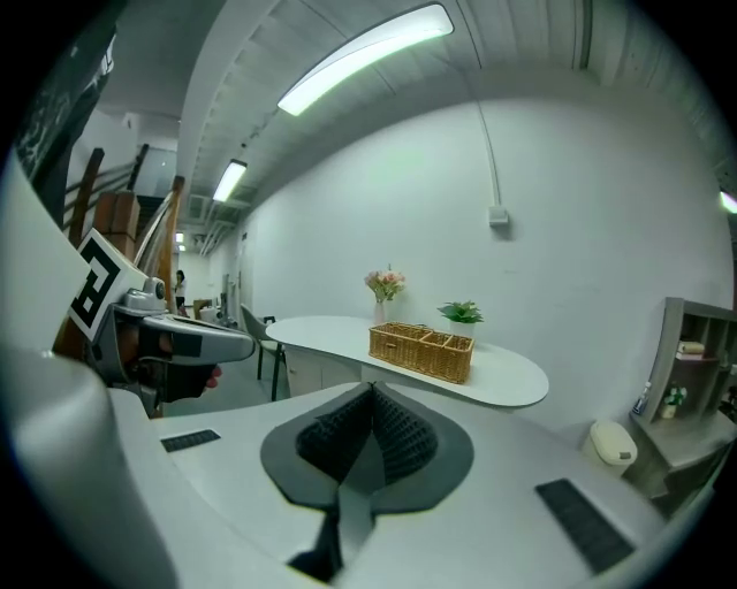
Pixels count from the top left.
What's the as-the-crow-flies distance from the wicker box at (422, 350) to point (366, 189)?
1.204m

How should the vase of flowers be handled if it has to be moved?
Gently, keeping it upright

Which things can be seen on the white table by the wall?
There is a wicker basket, a vase of pink flowers and a green potted plant.

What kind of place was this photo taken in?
It is an indoor room with white walls, long ceiling lights and a staircase off to the left.

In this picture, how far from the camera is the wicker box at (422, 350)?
0.455m

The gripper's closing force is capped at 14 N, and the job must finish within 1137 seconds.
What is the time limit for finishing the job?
The job must finish within 1137 seconds.

